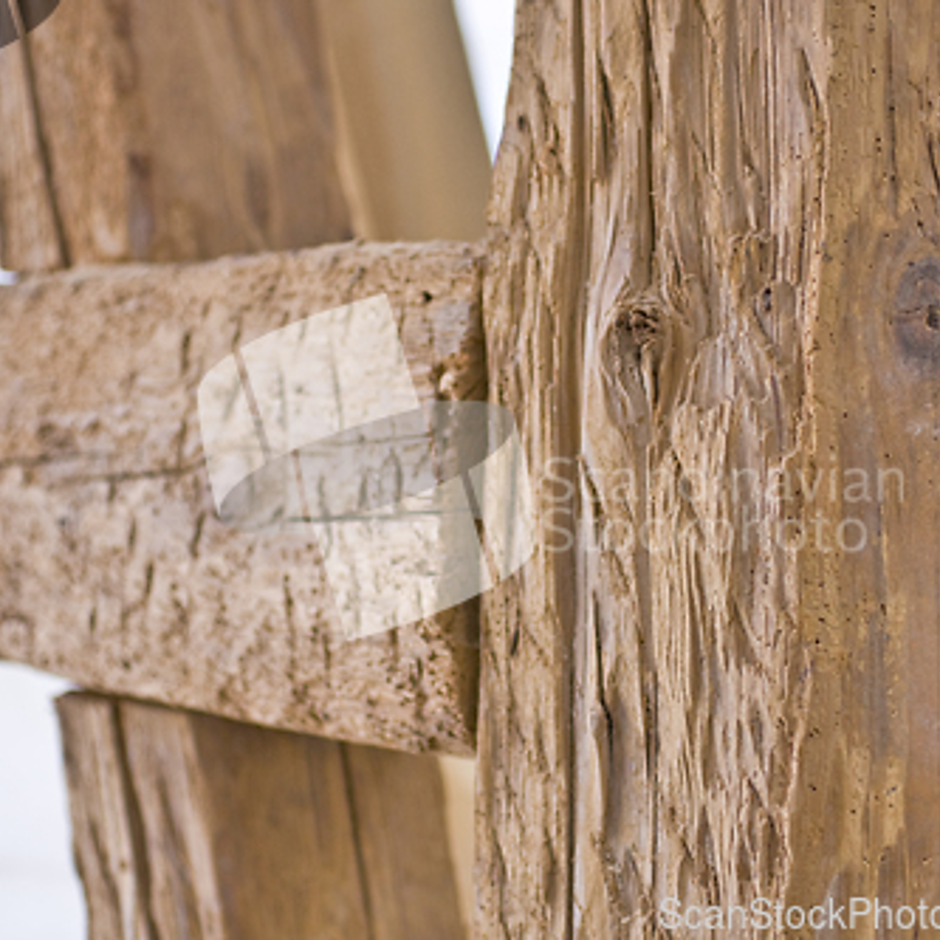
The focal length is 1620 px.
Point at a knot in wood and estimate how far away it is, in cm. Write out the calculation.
Position in the image: (930, 317)
Edge pixels: (930, 258), (930, 376)
Span in the image = 376 - 258 = 118 px
Actual span: about 2.9 cm
Distance from the camera = focal length * actual span / span in the image = 1620 * 2.9 / 118 = 39.8 cm
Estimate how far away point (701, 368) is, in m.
0.410
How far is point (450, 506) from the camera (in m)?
0.462
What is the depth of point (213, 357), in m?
0.503
